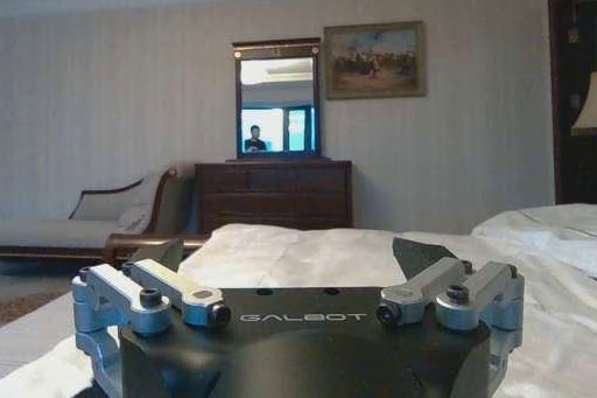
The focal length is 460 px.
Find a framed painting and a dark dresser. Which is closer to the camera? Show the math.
Framed painting: pixel (372, 60), depth ~ 370.7 cm
Dark dresser: pixel (297, 194), depth ~ 327.9 cm
Compare the depths: 327.9 < 370.7
Answer: dark dresser
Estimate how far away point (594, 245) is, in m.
1.081
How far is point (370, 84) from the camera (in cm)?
370.3
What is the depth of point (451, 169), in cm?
358.6
